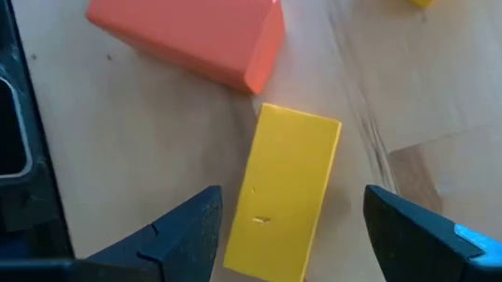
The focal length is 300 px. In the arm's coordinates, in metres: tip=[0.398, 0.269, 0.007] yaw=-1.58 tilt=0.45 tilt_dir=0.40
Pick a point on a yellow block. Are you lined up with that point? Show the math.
Yellow block: pixel (295, 140)
Where the gripper would land: (296, 197)
Error right in the image: about 0.000 m
Error up in the image: about 0.020 m
Image right, in the arm's axes = (cos(yaw), sin(yaw)) = (cos(-1.58), sin(-1.58)) = (-0.009, -1.000)
Image up, in the arm's axes = (-sin(yaw), cos(yaw)) = (1.000, -0.009)
Move = error right * image right + error up * image up = 0.000 * (-0.009, -1.000) + 0.020 * (1.000, -0.009) = (0.020, 0.000) m
New position = tip + move = (0.398, 0.269) + (0.020, 0.000) = (0.418, 0.269) m
Length of the move = sqrt(0.020^2 + 0.000^2) = 0.02000 m
Lined up (within 0.02 m)? 0.02000 >= 0.02, so no
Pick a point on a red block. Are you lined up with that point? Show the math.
Red block: pixel (203, 22)
Where the gripper would land: (296, 197)
Error right in the image: about -0.027 m
Error up in the image: about 0.056 m
Image right, in the arm's axes = (cos(yaw), sin(yaw)) = (cos(-1.58), sin(-1.58)) = (-0.009, -1.000)
Image up, in the arm's axes = (-sin(yaw), cos(yaw)) = (1.000, -0.009)
Move = error right * image right + error up * image up = -0.027 * (-0.009, -1.000) + 0.056 * (1.000, -0.009) = (0.056, 0.026) m
New position = tip + move = (0.398, 0.269) + (0.056, 0.026) = (0.454, 0.295) m
Length of the move = sqrt(0.056^2 + 0.026^2) = 0.062 m
Lined up (within 0.02 m)? 0.062 >= 0.02, so no
